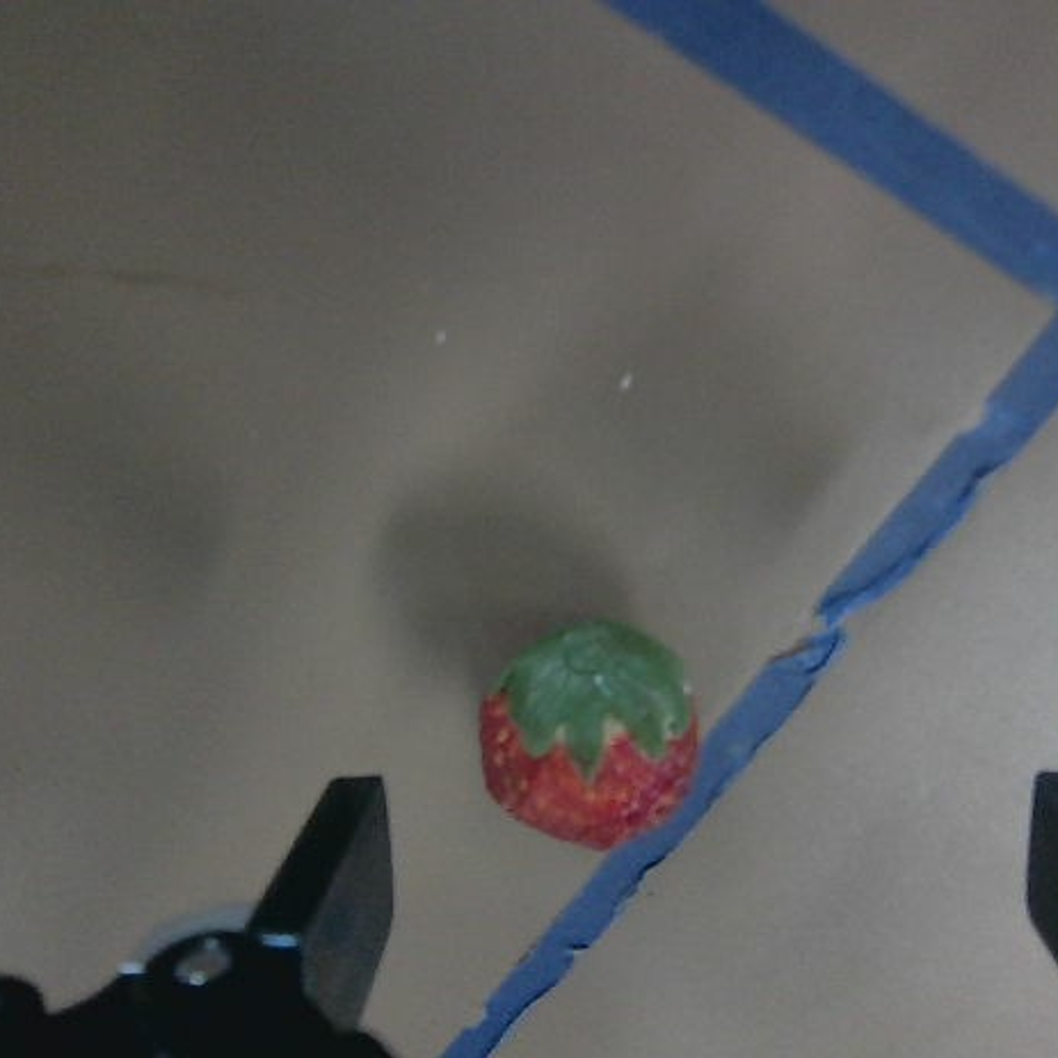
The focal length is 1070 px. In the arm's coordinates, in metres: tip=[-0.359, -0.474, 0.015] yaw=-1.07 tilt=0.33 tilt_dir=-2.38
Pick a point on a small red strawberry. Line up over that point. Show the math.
Small red strawberry: pixel (588, 725)
Spot straight below the gripper: (688, 718)
Offset right in the image ~ -0.016 m
Offset up in the image ~ 0.020 m
Image right, in the arm's axes = (cos(yaw), sin(yaw)) = (cos(-1.07), sin(-1.07)) = (0.480, -0.877)
Image up, in the arm's axes = (-sin(yaw), cos(yaw)) = (0.877, 0.480)
Move = offset right * image right + offset up * image up = -0.016 * (0.480, -0.877) + 0.020 * (0.877, 0.480) = (0.010, 0.024) m
Goal = tip + move = (-0.359, -0.474) + (0.010, 0.024) = (-0.349, -0.450) m
Length of the move = sqrt(0.010**2 + 0.024**2) = 0.026 m
Lined up to begin with (within 0.02 m)? 0.026 >= 0.02, so no
